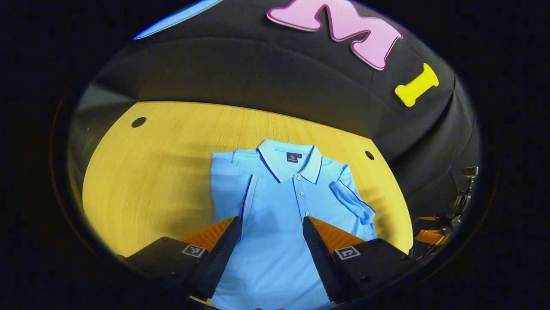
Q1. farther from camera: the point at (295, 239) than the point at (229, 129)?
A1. No.

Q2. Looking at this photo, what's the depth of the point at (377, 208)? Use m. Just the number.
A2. 0.307

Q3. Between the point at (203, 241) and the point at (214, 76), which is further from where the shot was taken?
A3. point at (214, 76)

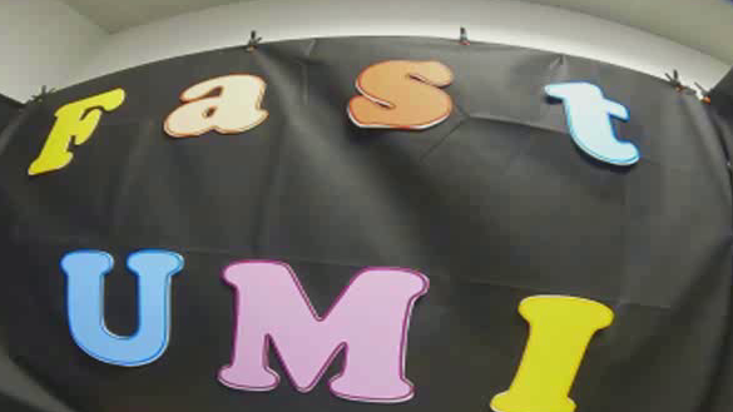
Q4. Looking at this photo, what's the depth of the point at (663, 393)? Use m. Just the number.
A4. 0.545

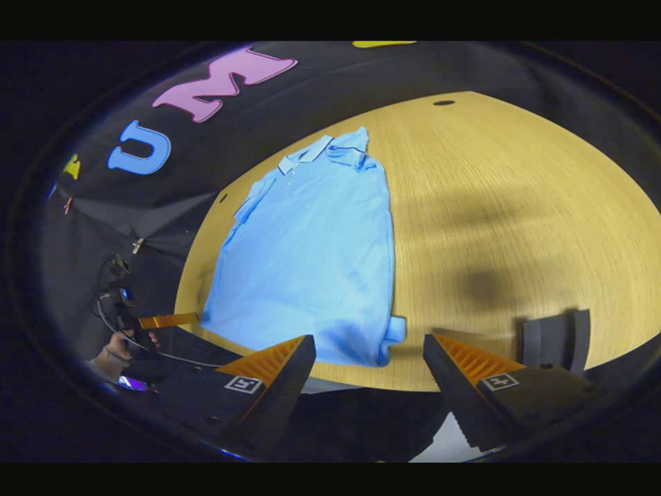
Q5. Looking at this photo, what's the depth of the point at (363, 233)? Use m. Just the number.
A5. 0.250

